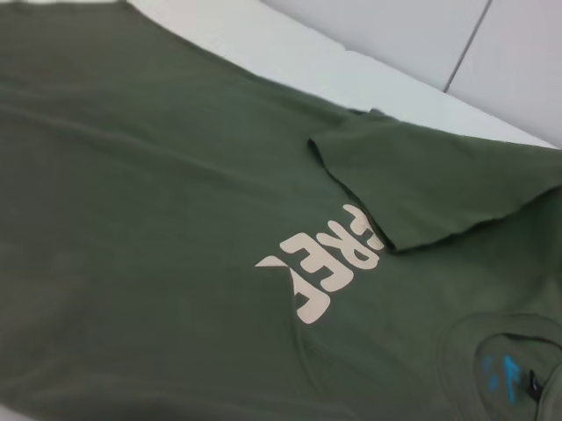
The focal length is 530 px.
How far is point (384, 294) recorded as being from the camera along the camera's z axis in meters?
0.378

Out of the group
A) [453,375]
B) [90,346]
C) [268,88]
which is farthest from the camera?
[268,88]

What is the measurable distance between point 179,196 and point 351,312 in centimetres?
15.6

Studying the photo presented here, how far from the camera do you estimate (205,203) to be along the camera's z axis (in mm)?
406

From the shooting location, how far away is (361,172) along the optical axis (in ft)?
1.702

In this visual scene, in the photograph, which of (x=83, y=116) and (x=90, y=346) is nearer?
(x=90, y=346)

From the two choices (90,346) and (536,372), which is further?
(536,372)

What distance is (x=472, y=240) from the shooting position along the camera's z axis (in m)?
0.471

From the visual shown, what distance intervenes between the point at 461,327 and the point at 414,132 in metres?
0.248

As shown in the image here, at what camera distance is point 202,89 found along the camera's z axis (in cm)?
59.6

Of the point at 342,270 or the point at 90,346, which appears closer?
the point at 90,346

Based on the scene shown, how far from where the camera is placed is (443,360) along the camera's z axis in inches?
13.34

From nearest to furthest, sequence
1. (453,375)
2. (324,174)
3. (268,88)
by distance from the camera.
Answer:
(453,375) < (324,174) < (268,88)

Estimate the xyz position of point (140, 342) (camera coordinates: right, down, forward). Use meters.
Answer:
(-0.070, 0.068, 0.282)

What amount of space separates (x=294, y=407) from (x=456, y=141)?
360 millimetres

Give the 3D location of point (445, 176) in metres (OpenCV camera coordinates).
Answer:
(0.163, -0.036, 0.514)

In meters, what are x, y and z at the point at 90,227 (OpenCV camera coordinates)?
(-0.119, 0.009, 0.347)

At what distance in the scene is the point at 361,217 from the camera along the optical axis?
1.505 feet

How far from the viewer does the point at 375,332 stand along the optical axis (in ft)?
1.120

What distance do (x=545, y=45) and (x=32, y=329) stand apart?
2.600 feet

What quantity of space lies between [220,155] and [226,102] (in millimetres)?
125

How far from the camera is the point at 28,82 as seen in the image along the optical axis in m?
0.488

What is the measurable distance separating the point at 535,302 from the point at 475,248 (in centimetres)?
6.5
